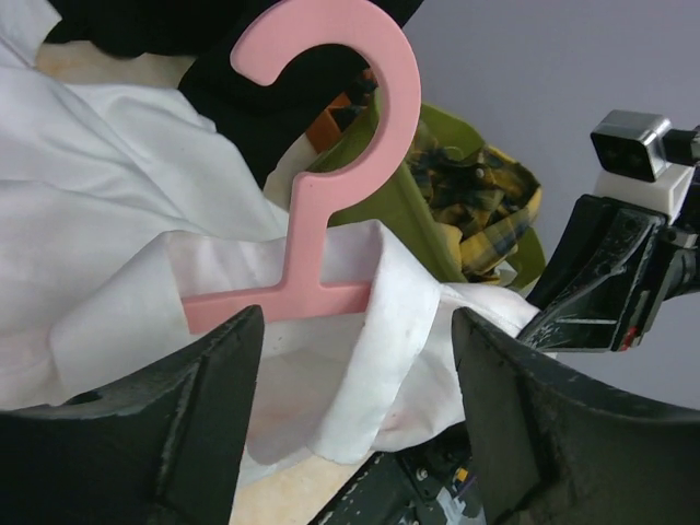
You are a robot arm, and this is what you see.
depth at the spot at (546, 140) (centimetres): 71
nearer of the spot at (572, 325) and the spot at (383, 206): spot at (572, 325)
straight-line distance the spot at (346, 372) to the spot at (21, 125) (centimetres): 29
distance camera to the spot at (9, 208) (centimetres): 25
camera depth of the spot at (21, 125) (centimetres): 30
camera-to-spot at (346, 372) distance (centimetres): 19
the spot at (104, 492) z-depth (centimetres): 6
